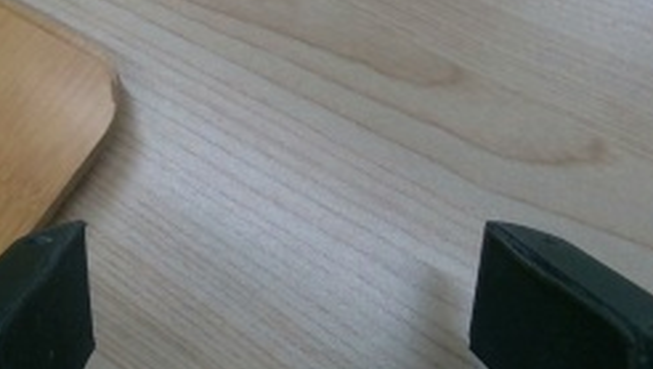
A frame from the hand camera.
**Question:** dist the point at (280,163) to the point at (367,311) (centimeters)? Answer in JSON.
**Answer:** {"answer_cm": 3.7}

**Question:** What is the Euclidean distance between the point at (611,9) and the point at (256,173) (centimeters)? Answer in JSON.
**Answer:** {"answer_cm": 9.1}

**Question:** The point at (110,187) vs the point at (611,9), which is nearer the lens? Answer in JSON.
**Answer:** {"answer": "point at (110,187)"}

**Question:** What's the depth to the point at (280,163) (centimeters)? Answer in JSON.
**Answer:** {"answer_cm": 12.8}

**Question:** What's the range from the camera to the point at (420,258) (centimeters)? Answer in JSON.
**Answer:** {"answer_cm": 12.3}

